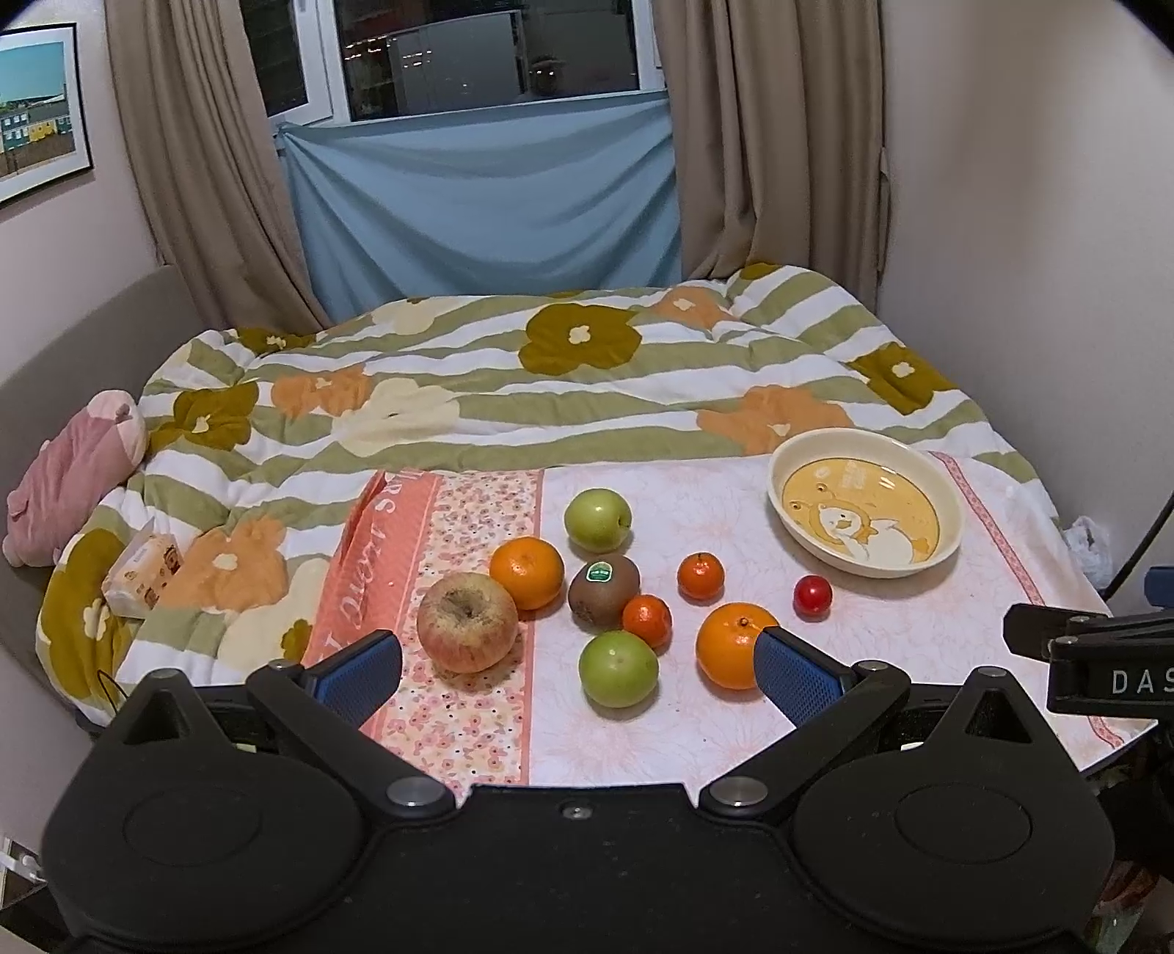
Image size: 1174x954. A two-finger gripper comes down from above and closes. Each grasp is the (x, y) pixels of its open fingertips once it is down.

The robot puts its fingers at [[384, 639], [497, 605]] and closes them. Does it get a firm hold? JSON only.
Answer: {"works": false, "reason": "finger_hits_object"}

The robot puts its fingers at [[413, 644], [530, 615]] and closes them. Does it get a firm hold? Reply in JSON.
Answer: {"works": true}

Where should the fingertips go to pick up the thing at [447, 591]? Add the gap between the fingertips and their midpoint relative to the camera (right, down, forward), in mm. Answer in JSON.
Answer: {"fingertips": [[413, 651], [528, 608]], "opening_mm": 90, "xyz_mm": [-78, 87, 386]}

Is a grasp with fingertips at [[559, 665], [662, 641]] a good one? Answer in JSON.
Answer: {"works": false, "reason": "slips"}

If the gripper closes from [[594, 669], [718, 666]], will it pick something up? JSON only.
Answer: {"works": false, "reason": "finger_hits_object"}

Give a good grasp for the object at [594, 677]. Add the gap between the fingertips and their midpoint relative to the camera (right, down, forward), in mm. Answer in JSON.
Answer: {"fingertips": [[566, 682], [672, 677]], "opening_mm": 74, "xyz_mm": [29, 118, 366]}

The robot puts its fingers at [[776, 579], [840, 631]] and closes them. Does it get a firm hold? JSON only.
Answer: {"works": true}

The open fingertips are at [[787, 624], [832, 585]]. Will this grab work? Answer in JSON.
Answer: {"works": false, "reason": "blocked"}

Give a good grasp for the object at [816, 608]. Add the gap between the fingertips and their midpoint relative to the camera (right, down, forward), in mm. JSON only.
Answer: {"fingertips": [[781, 592], [840, 613]], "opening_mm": 53, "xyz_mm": [186, 74, 407]}

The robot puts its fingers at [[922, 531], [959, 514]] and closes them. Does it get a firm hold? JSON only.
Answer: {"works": false, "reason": "slips"}

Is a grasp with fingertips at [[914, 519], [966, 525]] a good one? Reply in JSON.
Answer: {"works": true}

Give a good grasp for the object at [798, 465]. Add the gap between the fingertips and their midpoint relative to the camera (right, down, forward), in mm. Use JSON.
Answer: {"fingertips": [[919, 531], [964, 549]], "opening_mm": 50, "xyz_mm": [344, 28, 434]}

